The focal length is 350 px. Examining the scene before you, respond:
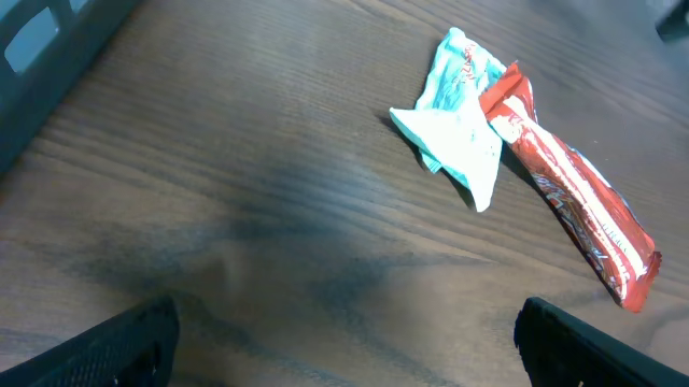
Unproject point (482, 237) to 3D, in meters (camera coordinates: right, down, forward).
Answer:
(0.088, 0.028, 0.226)

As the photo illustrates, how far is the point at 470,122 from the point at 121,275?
20.6 centimetres

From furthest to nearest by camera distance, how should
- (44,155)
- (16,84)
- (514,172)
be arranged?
1. (514,172)
2. (44,155)
3. (16,84)

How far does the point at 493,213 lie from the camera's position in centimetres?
23.6

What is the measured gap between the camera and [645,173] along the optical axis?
308 mm

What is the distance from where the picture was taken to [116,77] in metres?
0.186

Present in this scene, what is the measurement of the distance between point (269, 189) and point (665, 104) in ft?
1.393

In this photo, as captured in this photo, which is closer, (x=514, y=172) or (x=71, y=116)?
(x=71, y=116)

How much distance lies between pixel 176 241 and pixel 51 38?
102 millimetres

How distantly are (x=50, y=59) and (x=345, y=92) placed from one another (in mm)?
153

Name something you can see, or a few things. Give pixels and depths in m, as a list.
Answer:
- packet [458,117]: 0.217 m
- bar [571,194]: 0.229 m

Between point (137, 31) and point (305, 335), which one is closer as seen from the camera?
point (305, 335)

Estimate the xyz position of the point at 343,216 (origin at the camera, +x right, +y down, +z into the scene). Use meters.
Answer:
(-0.002, 0.013, 0.200)

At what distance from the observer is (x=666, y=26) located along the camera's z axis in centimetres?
23.8

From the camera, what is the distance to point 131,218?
0.164 meters

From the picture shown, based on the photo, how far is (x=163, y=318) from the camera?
3.52 inches

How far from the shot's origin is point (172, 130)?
18.6cm

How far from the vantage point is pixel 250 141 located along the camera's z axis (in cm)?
19.8
